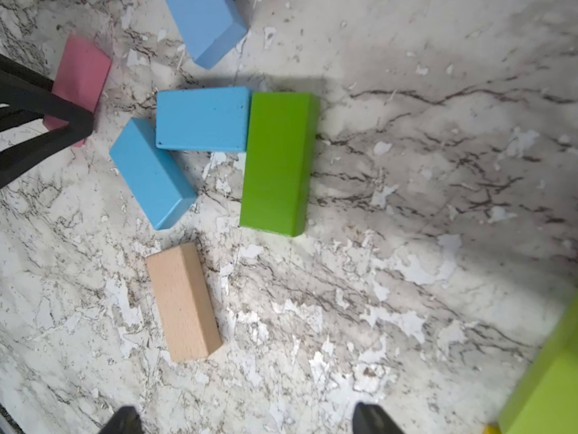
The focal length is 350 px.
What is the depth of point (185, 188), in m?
0.200
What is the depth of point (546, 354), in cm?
12.6
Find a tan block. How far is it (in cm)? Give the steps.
Position in the image: (185, 314)
Opposite edges: (159, 310), (209, 296)
Size in the image = sqrt((209 - 159)^2 + (310 - 296)^2) = 52 px
Physical size: about 3.1 cm
Distance from the camera = focal length * physical size / size in the image = 350 * 3.1 / 52 = 20.9 cm
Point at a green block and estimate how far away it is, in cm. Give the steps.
Position in the image: (284, 114)
Opposite edges: (246, 158), (311, 166)
Size in the image = sqrt((311 - 246)^2 + (166 - 158)^2) = 65 px
Physical size: about 3.1 cm
Distance from the camera = focal length * physical size / size in the image = 350 * 3.1 / 65 = 16.7 cm
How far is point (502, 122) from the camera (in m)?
0.133
